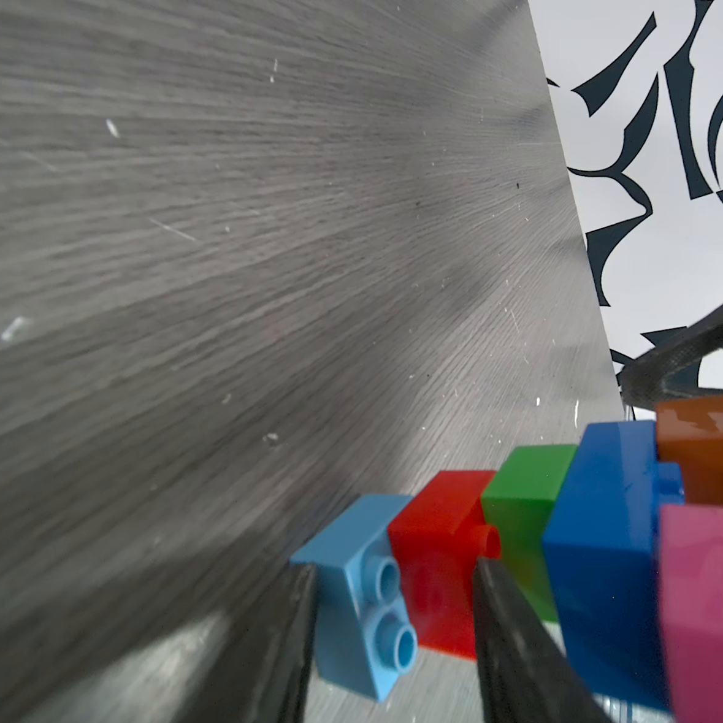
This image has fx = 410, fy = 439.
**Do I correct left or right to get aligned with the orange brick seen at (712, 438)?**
Right

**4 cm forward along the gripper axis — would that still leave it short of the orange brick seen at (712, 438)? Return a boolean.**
False

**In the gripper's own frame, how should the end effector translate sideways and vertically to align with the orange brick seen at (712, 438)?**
Right 7.9 cm / up 2.8 cm

